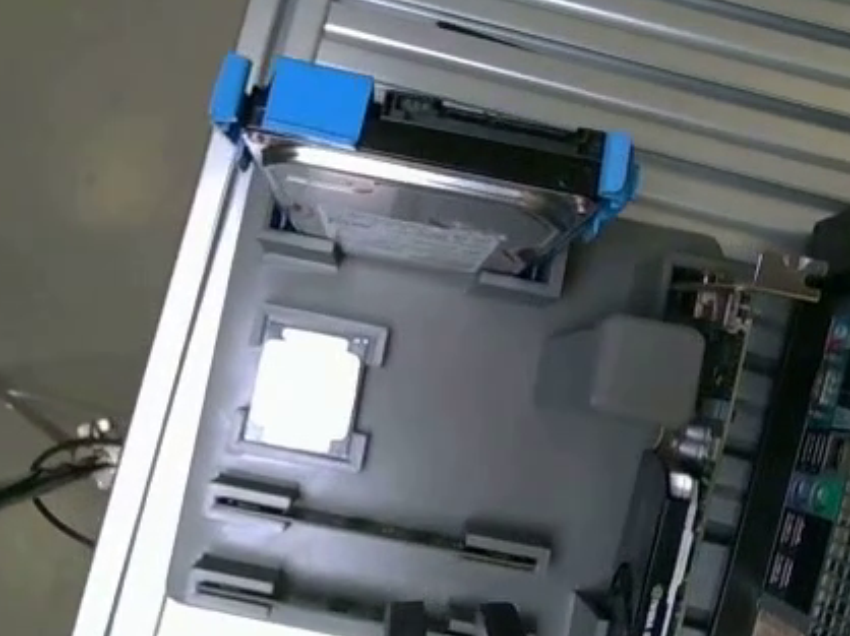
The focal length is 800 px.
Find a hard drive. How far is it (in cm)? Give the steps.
Pixel: (423, 181)
Endpoints: (242, 139), (602, 221)
Size in the image = sqrt((602 - 242)**2 + (221 - 139)**2) = 369 px
Real size ~ 10.5 cm
Depth = focal length * real size / size in the image = 800 * 10.5 / 369 = 22.8 cm
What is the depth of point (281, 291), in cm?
35.8
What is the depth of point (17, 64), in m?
1.26
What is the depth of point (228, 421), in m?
0.35
